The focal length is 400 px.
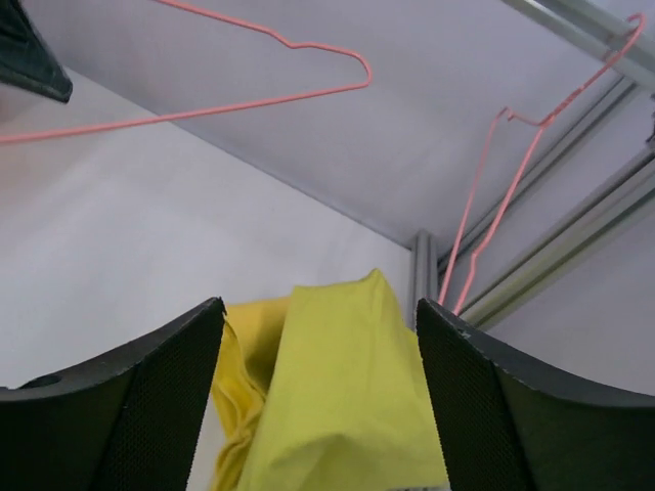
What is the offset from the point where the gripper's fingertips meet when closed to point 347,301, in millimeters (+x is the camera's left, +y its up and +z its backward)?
(-20, -22, -178)

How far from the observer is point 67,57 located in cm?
79.5

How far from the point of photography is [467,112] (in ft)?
2.250

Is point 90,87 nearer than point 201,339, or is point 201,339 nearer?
point 201,339

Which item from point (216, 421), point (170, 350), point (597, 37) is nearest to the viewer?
point (170, 350)

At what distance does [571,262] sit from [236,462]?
0.416 meters

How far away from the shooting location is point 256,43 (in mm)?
692

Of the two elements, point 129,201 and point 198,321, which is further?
point 129,201

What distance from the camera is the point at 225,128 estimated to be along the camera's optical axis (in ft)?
2.676

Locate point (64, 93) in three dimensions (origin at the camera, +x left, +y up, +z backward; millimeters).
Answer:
(169, 100, -255)

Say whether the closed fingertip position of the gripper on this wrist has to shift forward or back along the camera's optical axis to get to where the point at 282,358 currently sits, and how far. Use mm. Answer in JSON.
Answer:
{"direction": "forward", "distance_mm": 149}

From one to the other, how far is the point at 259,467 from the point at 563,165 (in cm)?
65.7

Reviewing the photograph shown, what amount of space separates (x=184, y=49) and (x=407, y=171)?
474 mm

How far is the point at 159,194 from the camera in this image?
676 mm

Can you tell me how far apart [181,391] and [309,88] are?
0.700 metres

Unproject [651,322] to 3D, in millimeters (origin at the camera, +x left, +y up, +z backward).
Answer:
(-301, -68, -368)

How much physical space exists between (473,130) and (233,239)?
460mm

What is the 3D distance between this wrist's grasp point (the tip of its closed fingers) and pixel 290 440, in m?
0.163

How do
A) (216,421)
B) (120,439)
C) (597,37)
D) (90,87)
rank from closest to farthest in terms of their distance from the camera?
(120,439) → (597,37) → (216,421) → (90,87)

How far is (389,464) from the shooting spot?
0.958 feet

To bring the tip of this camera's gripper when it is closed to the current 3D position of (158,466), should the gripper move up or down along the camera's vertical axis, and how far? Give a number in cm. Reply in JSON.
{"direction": "down", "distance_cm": 3.0}

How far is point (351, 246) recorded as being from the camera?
2.618 feet

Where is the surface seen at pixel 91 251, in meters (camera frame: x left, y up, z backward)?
(0.332, -0.003, -0.559)

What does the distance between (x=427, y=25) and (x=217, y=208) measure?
1.489ft

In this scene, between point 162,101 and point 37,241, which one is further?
point 162,101

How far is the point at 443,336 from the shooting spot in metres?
0.115

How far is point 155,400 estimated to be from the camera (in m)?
0.089
